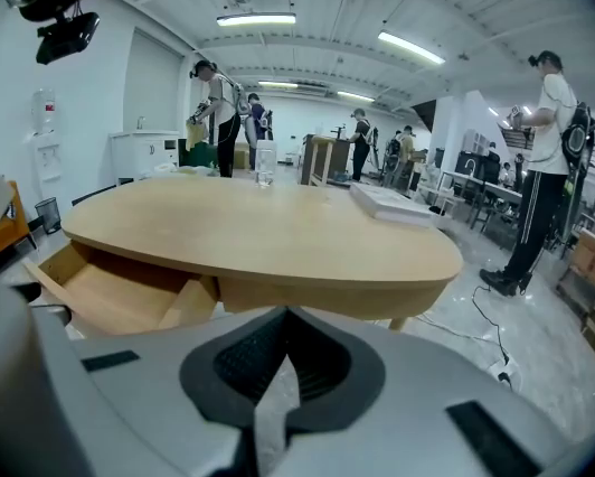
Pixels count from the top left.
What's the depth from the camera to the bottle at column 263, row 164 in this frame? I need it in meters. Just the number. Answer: 0.50
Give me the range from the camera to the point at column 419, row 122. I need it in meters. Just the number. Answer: 4.20
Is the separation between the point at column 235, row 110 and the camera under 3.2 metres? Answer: yep
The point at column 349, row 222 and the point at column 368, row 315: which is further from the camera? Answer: point at column 349, row 222
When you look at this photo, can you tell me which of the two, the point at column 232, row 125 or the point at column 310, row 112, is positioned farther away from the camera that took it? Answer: point at column 310, row 112
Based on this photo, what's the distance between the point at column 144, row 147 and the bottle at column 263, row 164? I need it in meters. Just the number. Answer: 2.31
